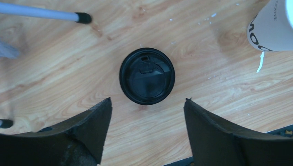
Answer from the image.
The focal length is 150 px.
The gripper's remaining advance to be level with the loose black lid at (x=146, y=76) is 89 millimetres.
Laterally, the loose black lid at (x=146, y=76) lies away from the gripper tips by 3 millimetres to the left.
